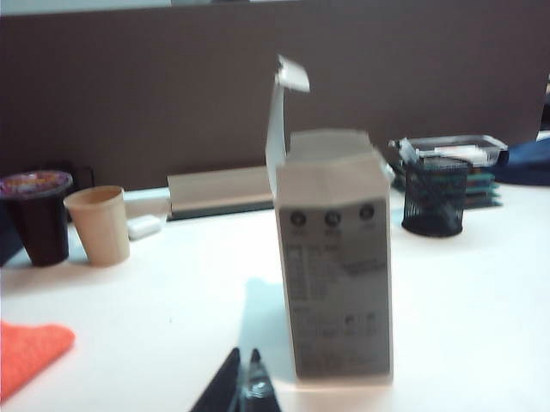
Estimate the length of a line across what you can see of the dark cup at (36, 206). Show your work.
Physical size ≈ 13.0 cm
Edges: (36, 171), (36, 266)
Apparent size = 266 - 171 = 95 px
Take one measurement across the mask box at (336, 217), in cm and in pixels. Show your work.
Physical size ≈ 7.4 cm
Edges: (277, 226), (388, 211)
Apparent size = √((388 - 277)² + (226 - 211)²) = 112 px
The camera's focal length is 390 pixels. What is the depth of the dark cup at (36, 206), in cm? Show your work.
Depth = focal length × physical size / apparent size = 390 × 13.0 / 95 = 53.4 cm
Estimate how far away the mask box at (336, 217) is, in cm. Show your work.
Depth = focal length × physical size / apparent size = 390 × 7.4 / 112 = 25.8 cm
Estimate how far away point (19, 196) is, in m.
0.48
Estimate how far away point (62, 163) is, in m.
0.70
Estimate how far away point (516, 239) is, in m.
0.52
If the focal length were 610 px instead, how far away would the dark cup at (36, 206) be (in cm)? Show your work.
Depth = focal length × physical size / apparent size = 610 × 13.0 / 95 = 83.5 cm
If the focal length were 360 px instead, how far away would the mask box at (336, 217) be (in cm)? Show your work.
Depth = focal length × physical size / apparent size = 360 × 7.4 / 112 = 23.8 cm
